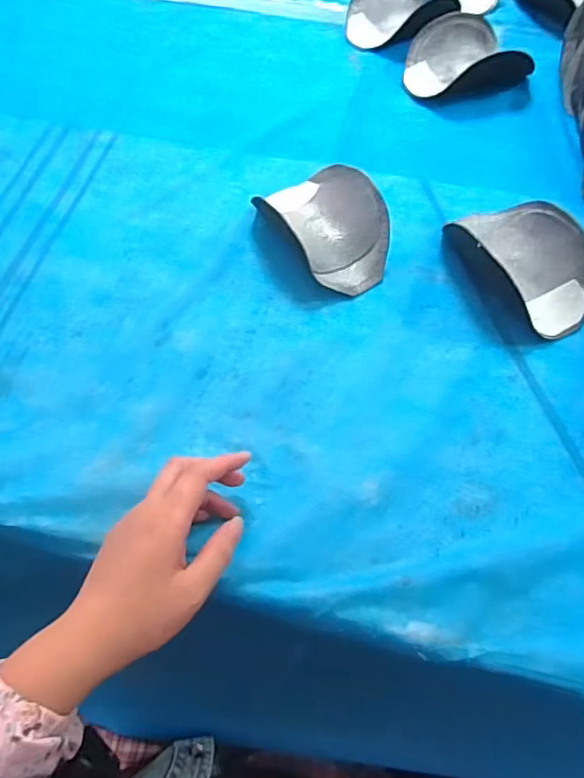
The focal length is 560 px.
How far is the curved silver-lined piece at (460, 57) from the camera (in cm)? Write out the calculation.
Opposite edges: (402, 82), (533, 60)
Physical span ≈ 15.0 cm
Apparent span = √((533 - 402)² + (82 - 60)²) = 133 px
Distance from the camera = focal length × physical span / apparent span = 560 × 15.0 / 133 = 63.2 cm
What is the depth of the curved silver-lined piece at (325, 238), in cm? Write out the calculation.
Opposite edges: (300, 183), (380, 283)
Physical span ≈ 11.5 cm
Apparent span = √((380 - 300)² + (283 - 183)²) = 128 px
Distance from the camera = focal length × physical span / apparent span = 560 × 11.5 / 128 = 50.3 cm
